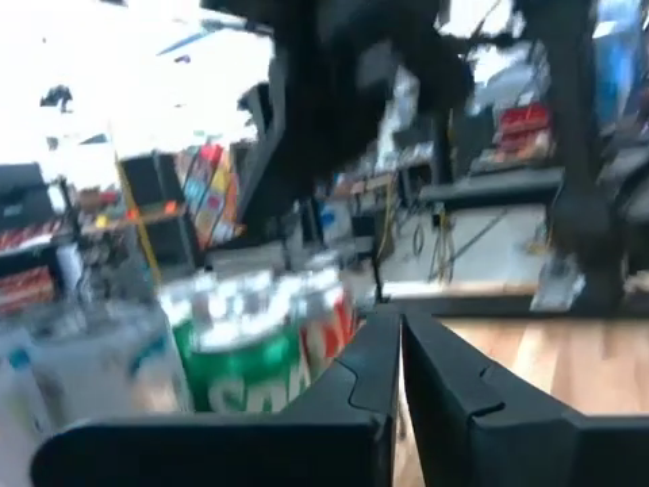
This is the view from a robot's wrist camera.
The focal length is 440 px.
pixel (106, 222) depth (from camera) ... 154.6 inches
camera depth of pixel (452, 411) ... 2.5 inches
lens-to-pixel (342, 322) distance ... 12.4 inches
distance from camera to pixel (482, 390) ... 2.4 inches
Euclidean pixel (342, 322)–pixel (452, 186) ... 34.5 inches
pixel (452, 186) depth (from camera) ... 43.5 inches
3D dist pixel (452, 411) to pixel (519, 318) ... 22.6 inches
straight-line distance pixel (482, 390) to pixel (464, 315) ... 23.1 inches
